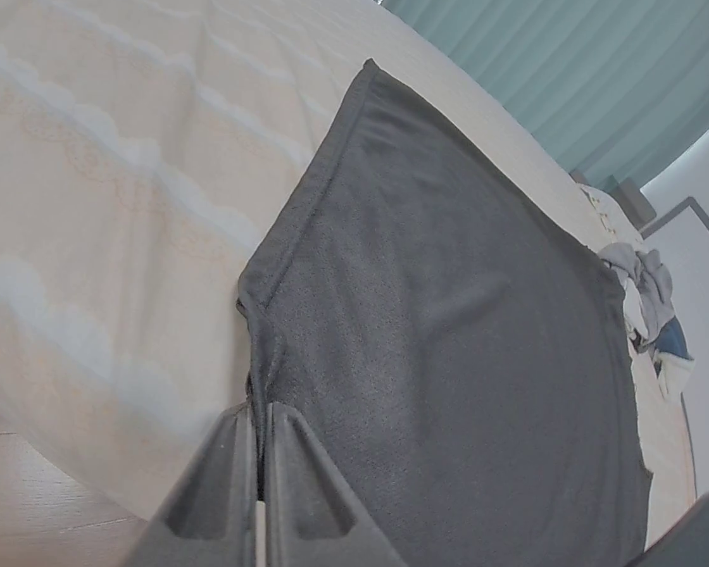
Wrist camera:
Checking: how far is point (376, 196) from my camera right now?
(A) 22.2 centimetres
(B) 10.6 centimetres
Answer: A
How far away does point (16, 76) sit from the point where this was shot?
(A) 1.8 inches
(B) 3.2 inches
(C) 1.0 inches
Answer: B
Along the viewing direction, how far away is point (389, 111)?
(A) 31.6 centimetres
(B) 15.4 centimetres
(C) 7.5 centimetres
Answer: A
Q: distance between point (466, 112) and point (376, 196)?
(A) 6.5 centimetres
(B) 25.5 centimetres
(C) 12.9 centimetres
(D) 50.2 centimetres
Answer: D
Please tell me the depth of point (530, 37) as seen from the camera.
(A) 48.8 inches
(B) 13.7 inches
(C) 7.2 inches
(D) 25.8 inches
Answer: A
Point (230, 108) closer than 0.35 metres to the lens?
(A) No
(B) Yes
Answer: B
